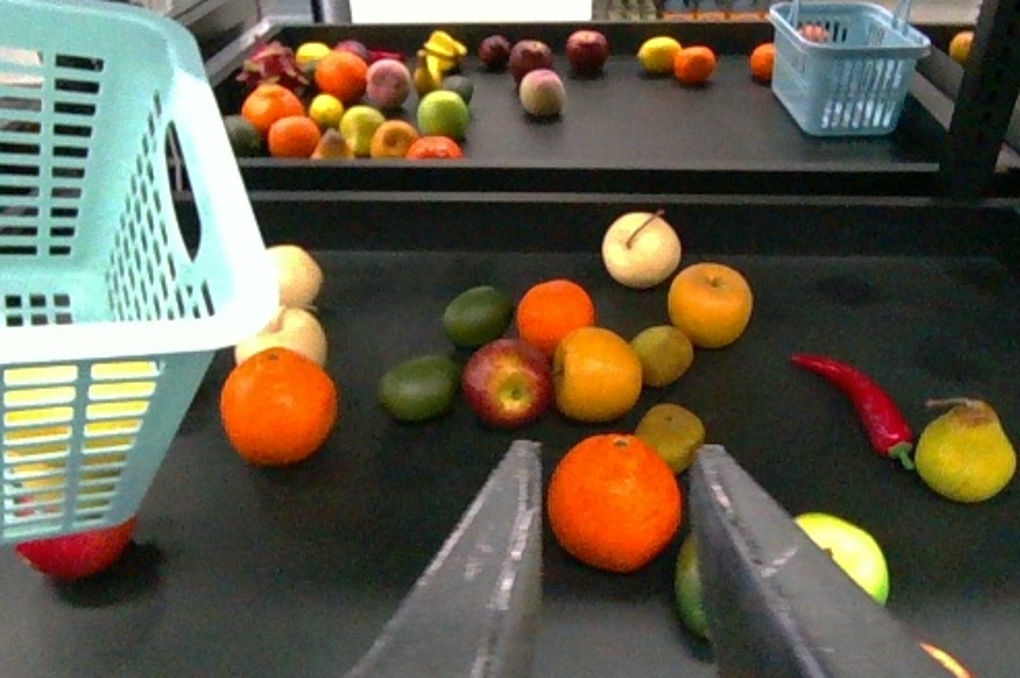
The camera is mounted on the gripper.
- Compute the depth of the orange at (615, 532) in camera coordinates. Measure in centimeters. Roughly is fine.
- Approximately 57 cm.
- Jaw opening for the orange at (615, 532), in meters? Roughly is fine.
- I'd estimate 0.10 m.
